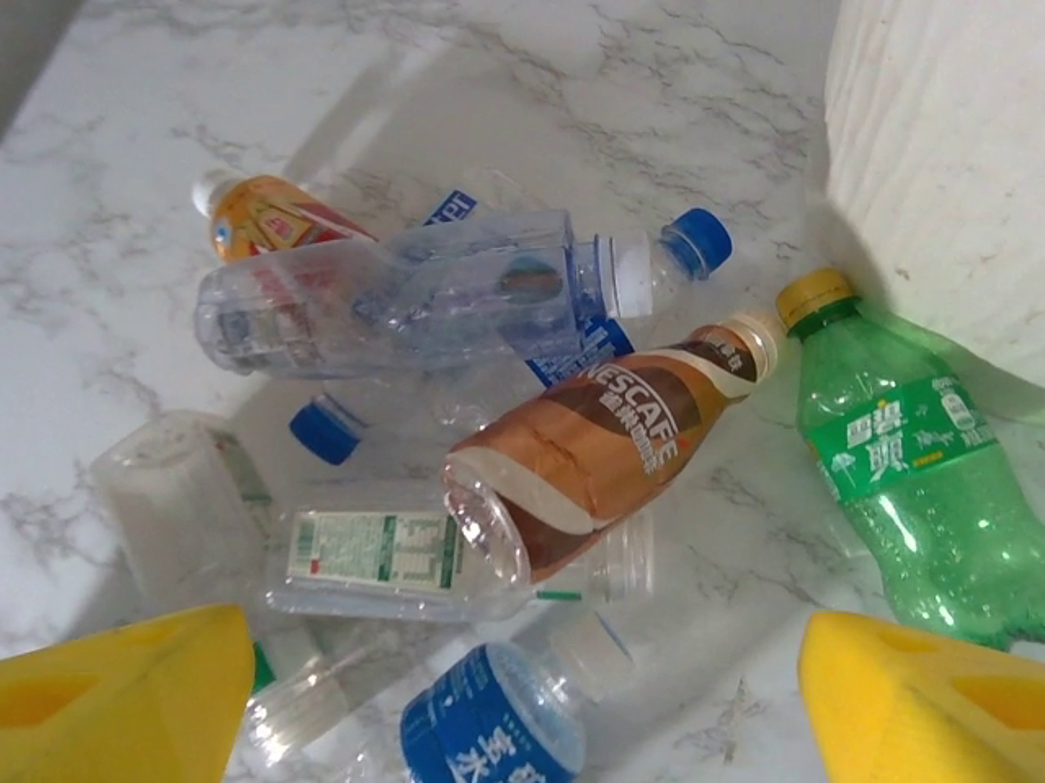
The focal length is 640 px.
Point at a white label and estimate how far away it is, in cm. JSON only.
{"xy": [379, 547], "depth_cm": 26.0}
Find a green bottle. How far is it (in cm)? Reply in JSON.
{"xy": [911, 464], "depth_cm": 23.0}
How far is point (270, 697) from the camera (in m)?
0.277
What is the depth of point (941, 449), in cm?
22.7
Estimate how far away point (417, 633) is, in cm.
30.7
